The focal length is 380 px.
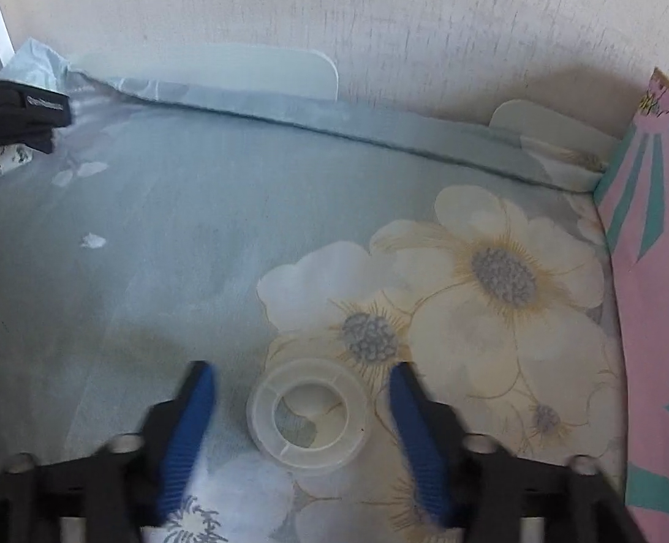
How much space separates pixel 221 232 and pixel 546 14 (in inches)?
9.92

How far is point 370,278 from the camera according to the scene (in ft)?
0.510

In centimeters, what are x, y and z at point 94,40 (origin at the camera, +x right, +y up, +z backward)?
(-19.9, 19.9, -22.7)

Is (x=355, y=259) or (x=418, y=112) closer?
(x=355, y=259)

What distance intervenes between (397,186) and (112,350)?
15.5cm

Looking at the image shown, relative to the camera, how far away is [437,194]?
0.189m

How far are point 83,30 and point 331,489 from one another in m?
0.365

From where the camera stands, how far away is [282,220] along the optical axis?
0.564 ft

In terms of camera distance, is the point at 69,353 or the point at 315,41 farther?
the point at 315,41

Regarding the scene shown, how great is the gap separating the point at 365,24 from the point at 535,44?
0.120 m

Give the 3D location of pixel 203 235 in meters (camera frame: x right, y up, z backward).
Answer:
(-0.060, 0.016, -0.164)

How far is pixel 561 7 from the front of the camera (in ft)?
0.568

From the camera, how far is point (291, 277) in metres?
0.154

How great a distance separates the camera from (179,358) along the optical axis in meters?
0.129

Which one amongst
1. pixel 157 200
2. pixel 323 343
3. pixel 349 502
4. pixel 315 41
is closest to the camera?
pixel 349 502

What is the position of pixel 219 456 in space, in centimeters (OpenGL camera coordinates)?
(-3.7, -6.1, -10.9)

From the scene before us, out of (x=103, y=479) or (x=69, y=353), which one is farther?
(x=69, y=353)

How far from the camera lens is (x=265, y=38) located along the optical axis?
22.8 cm

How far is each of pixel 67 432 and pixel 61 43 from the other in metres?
0.328

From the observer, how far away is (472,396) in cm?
12.7

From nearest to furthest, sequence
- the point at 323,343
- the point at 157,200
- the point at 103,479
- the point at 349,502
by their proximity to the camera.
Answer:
the point at 103,479, the point at 349,502, the point at 323,343, the point at 157,200

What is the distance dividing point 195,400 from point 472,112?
0.253 m

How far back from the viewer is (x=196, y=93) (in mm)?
239
